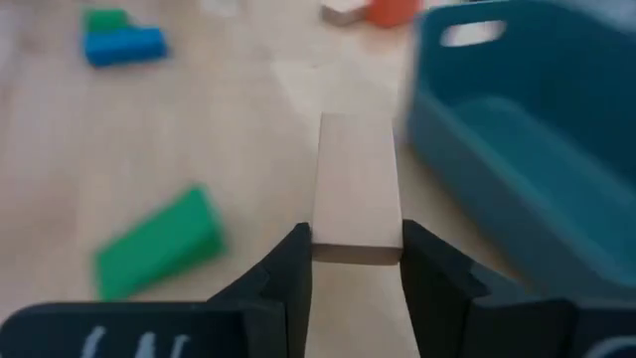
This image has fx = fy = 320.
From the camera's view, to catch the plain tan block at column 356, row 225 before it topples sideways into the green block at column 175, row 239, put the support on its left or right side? left
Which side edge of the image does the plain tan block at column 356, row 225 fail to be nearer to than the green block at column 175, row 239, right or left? left
